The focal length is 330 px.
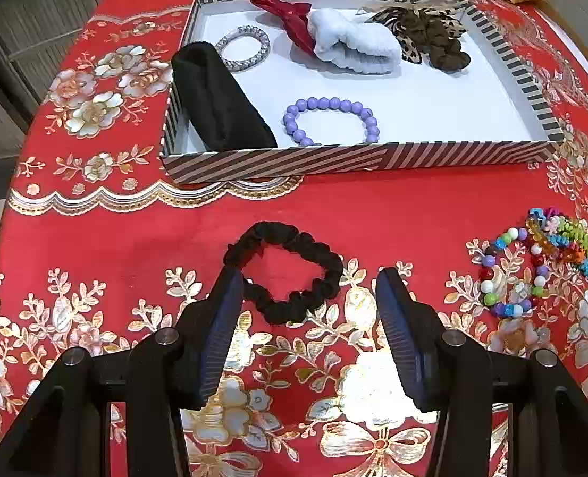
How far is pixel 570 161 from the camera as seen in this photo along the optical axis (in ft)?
0.80

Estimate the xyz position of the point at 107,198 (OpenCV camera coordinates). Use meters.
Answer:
(-0.143, -0.026, 0.221)

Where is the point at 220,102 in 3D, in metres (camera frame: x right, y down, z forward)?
(-0.048, -0.086, 0.193)

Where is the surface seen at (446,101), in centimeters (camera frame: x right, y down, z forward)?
(14.0, -12.3, 25.7)

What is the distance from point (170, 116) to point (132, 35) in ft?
0.66

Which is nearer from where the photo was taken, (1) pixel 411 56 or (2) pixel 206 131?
(2) pixel 206 131

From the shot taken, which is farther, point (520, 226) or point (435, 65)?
point (435, 65)

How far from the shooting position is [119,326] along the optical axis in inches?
7.48

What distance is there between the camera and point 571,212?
0.22m

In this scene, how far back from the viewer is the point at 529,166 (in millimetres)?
239

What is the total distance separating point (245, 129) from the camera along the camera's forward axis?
0.641ft

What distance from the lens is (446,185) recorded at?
23.0 centimetres

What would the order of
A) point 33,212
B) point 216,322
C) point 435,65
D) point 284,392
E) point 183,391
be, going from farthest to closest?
point 435,65 > point 33,212 > point 284,392 > point 216,322 > point 183,391

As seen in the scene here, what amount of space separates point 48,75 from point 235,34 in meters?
0.96

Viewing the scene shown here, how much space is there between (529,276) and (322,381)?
6.81 inches

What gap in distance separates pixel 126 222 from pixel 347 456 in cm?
21.4

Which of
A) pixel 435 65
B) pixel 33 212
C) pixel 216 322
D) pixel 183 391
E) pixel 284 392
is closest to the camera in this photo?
pixel 183 391

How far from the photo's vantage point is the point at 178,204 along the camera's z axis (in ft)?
0.72

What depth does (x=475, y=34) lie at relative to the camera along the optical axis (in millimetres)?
293

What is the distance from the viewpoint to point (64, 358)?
0.07 m

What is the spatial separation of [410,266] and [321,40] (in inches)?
7.39

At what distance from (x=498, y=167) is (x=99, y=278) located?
32.6cm

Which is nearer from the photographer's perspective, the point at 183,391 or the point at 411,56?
the point at 183,391
